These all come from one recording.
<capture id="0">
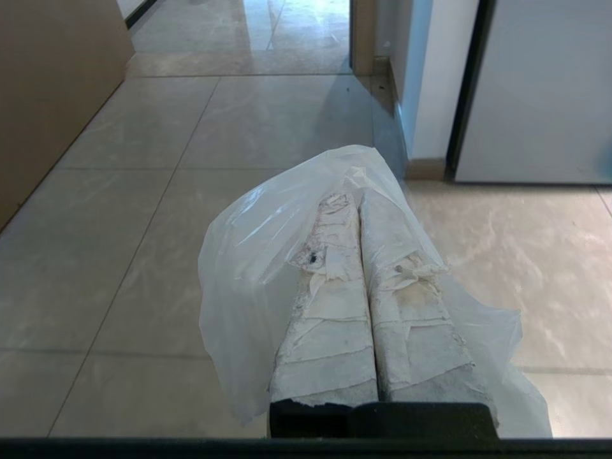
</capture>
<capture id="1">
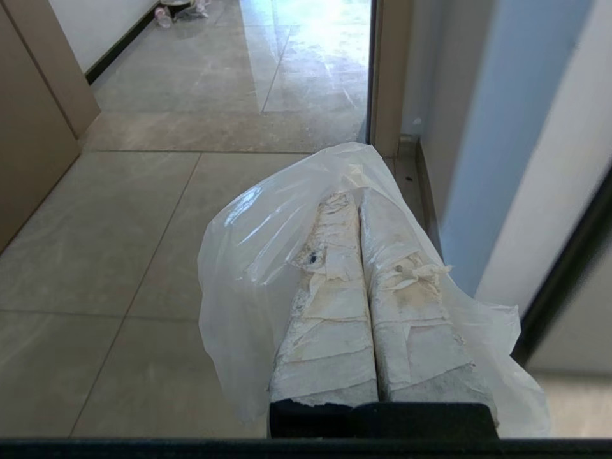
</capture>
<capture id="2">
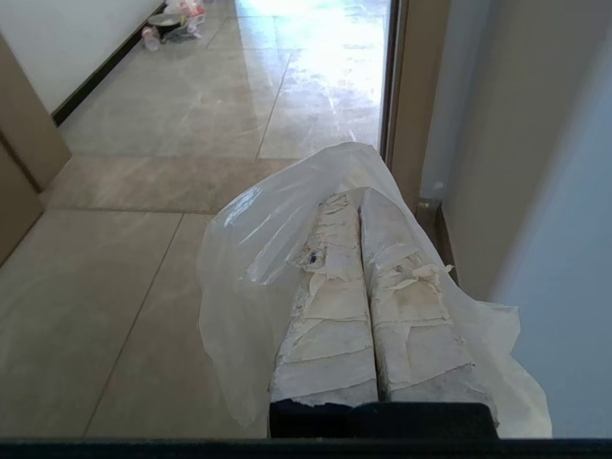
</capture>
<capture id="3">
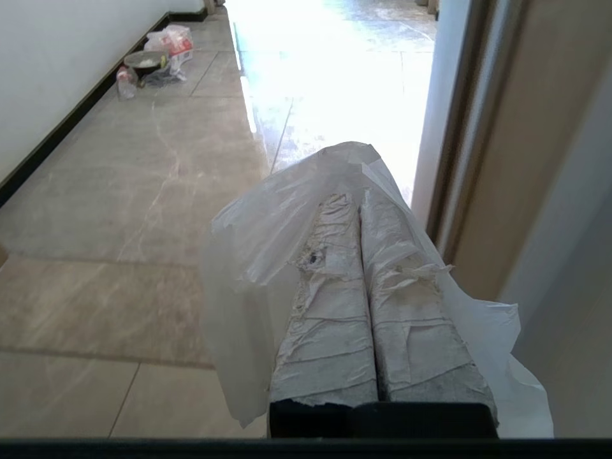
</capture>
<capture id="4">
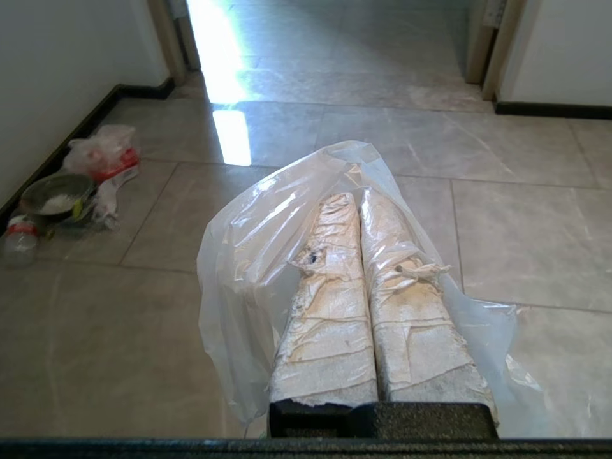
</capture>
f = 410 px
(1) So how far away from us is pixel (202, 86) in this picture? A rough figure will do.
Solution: It's roughly 64 in from the lens.
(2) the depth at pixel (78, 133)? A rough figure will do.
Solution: 54 in or so.
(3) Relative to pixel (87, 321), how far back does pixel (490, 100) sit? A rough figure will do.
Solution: Pixel (490, 100) is farther by 21 in.
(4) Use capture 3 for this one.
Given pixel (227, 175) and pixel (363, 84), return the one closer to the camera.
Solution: Pixel (227, 175) is the nearer one.
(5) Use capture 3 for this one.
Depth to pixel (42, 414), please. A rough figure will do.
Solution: It's roughly 31 in from the lens.
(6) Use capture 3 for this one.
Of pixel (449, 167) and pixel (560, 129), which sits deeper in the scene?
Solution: Pixel (449, 167) is further away.
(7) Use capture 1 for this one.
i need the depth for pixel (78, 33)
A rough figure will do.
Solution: Roughly 67 in.
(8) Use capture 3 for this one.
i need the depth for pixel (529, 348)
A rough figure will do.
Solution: It's about 23 in away.
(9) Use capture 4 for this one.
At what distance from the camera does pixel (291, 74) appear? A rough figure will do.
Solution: The camera is 66 in from pixel (291, 74).
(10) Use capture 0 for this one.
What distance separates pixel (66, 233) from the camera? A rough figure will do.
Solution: Maybe 44 in.
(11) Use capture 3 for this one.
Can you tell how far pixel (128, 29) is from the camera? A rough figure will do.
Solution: Close to 72 in.
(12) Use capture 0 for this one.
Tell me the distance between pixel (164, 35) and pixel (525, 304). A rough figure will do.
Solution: Looks like 80 in.
